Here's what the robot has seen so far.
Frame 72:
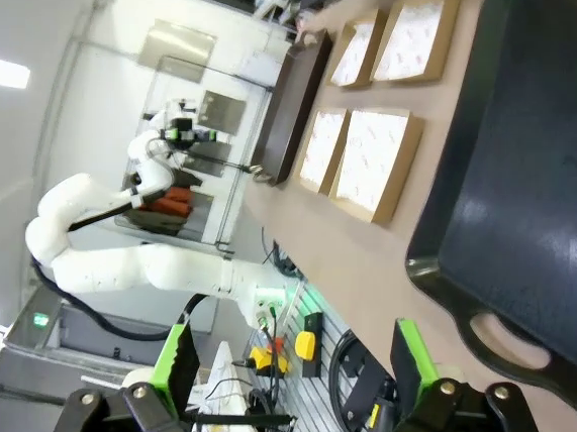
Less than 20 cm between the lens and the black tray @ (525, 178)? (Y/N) N.
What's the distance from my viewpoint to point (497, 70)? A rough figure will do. 32 cm.
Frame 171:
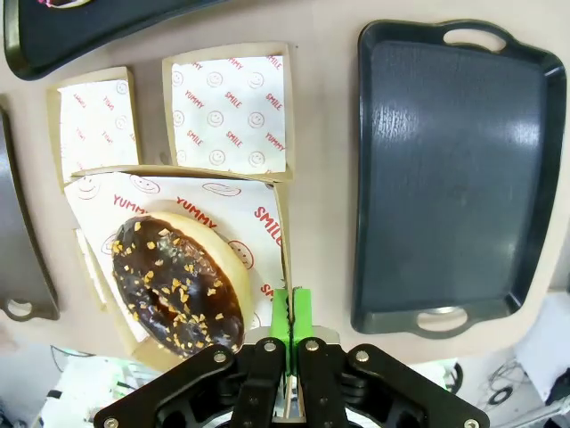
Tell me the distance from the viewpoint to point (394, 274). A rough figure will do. 41 cm.
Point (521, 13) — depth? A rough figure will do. 26 cm.
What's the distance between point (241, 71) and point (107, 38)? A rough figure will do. 17 cm.
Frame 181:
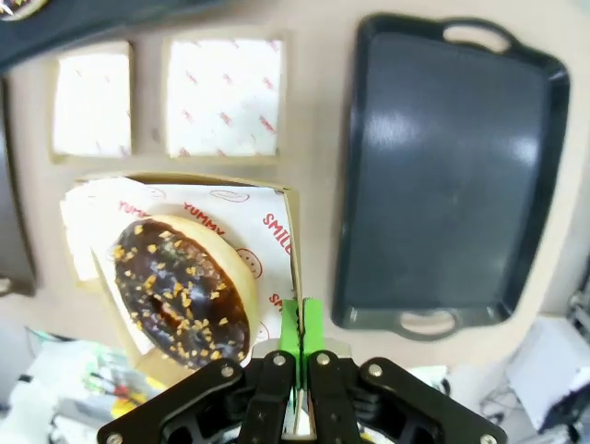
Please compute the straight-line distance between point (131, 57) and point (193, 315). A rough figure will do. 33 cm.
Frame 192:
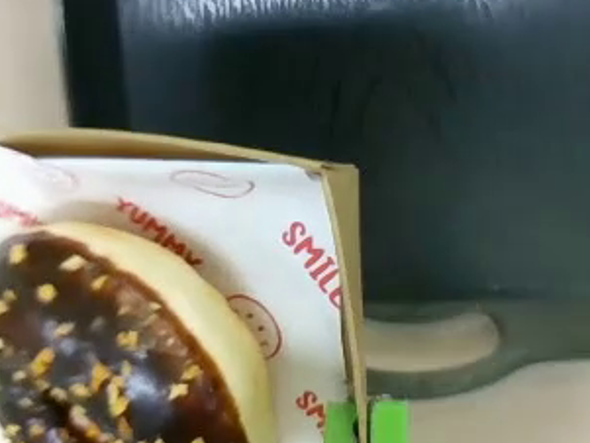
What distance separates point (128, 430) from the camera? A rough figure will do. 15 cm.
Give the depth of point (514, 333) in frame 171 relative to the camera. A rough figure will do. 46 cm.
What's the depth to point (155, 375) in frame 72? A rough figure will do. 10 cm.
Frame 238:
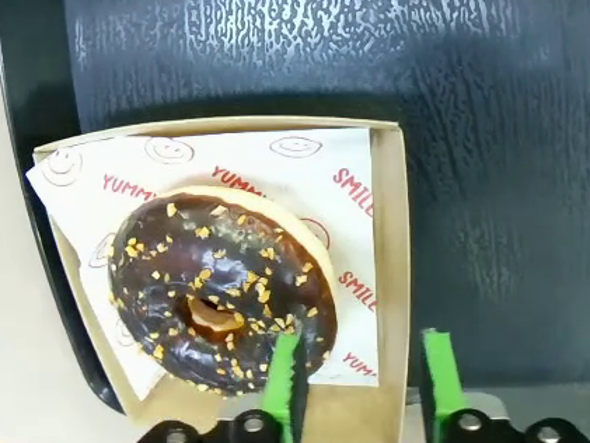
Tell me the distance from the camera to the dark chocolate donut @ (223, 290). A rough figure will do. 17 cm.
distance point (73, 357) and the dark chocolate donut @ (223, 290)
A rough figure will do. 16 cm.
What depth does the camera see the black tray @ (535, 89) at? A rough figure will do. 16 cm.
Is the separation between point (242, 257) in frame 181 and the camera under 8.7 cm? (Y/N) N.
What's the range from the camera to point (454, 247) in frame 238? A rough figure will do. 19 cm.
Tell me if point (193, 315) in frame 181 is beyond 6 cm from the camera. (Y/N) Y.
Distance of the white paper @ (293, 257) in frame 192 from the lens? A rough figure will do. 14 cm.
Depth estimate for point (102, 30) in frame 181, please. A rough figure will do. 31 cm.
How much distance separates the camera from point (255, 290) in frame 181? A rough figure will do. 15 cm.
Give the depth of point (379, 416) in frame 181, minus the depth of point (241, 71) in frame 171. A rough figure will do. -23 cm.
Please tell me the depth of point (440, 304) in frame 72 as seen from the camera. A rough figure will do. 31 cm.
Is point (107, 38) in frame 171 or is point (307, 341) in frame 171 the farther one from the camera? Point (107, 38) in frame 171.
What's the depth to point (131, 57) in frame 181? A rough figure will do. 32 cm.
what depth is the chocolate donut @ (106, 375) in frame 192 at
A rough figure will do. 15 cm.
